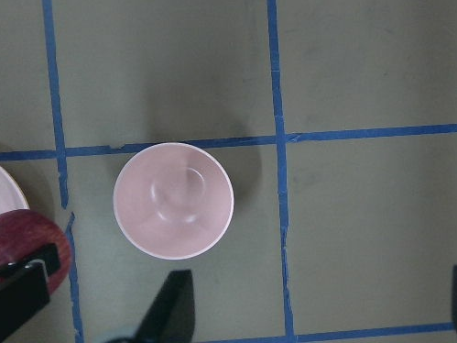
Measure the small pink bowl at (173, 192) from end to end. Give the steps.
Actual size ≈ 11.9 cm
Edges: (114, 201), (233, 201)
Size in pixels = 233 - 114 = 119 px
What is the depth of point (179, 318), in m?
0.13
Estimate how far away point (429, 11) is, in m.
0.48
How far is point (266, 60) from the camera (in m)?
0.48
